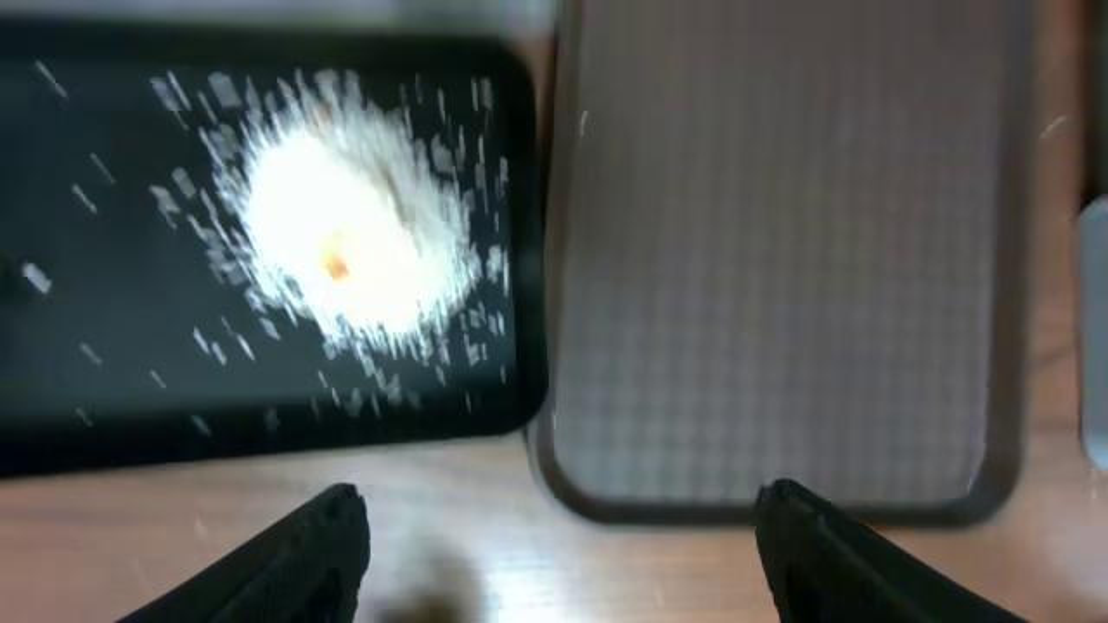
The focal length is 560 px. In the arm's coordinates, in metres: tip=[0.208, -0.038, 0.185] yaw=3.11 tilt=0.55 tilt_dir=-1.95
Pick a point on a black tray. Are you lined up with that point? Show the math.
Black tray: at (104, 364)
Where the gripper would land: (478, 399)
Error right in the picture ≈ -0.168 m
Error up in the picture ≈ 0.016 m
Picture right, in the arm's axes = (cos(yaw), sin(yaw)) = (cos(3.11), sin(3.11)) = (-1.000, 0.032)
Picture up, in the arm's axes = (-sin(yaw), cos(yaw)) = (-0.032, -1.000)
Move = error right × picture right + error up × picture up = -0.168 × (-1.000, 0.032) + 0.016 × (-0.032, -1.000) = (0.167, -0.021) m
Target = tip + move = (0.208, -0.038) + (0.167, -0.021) = (0.375, -0.059) m
Distance to move = √(0.167² + (-0.021)²) = 0.168 m
Lined up (within 0.02 m)? 0.168 ≥ 0.02, so no
